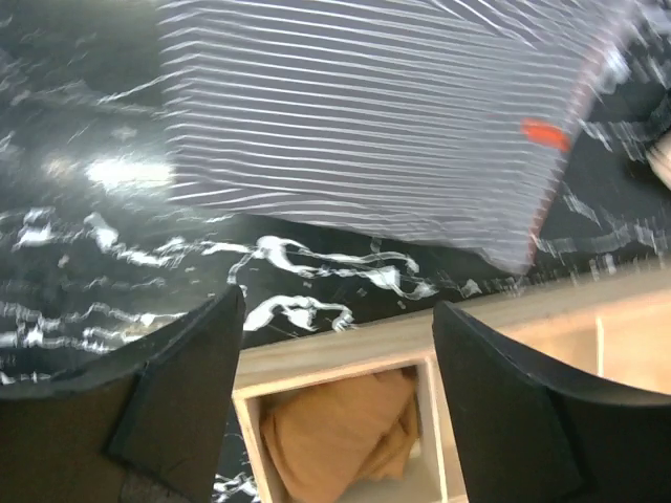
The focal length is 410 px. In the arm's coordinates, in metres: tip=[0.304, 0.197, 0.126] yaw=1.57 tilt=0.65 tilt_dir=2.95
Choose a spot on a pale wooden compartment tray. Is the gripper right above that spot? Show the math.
Pale wooden compartment tray: at (623, 337)
Going straight down, the gripper lands at: (310, 244)
Offset right in the picture ≈ 0.235 m
Offset up in the picture ≈ -0.080 m
Picture right, in the arm's axes = (cos(yaw), sin(yaw)) = (cos(1.57), sin(1.57)) = (0.001, 1.000)
Picture up, in the arm's axes = (-sin(yaw), cos(yaw)) = (-1.000, 0.001)
Move = offset right * picture right + offset up * picture up = 0.235 * (0.001, 1.000) + (-0.080) * (-1.000, 0.001) = (0.080, 0.235) m
New position = tip + move = (0.304, 0.197) + (0.080, 0.235) = (0.384, 0.432) m
Length of the move = sqrt(0.080^2 + 0.235^2) = 0.248 m
Lined up (within 0.02 m)? 0.248 >= 0.02, so no
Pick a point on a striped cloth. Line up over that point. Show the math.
Striped cloth: at (362, 115)
Going straight down, the gripper lands at: (310, 244)
Offset right in the picture ≈ 0.033 m
Offset up in the picture ≈ 0.079 m
Picture right, in the arm's axes = (cos(yaw), sin(yaw)) = (cos(1.57), sin(1.57)) = (0.001, 1.000)
Picture up, in the arm's axes = (-sin(yaw), cos(yaw)) = (-1.000, 0.001)
Move = offset right * picture right + offset up * picture up = 0.033 * (0.001, 1.000) + 0.079 * (-1.000, 0.001) = (-0.079, 0.033) m
New position = tip + move = (0.304, 0.197) + (-0.079, 0.033) = (0.225, 0.230) m
Length of the move = sqrt((-0.079)^2 + 0.033^2) = 0.086 m
Lined up to begin with (within 0.02 m)? 0.086 >= 0.02, so no
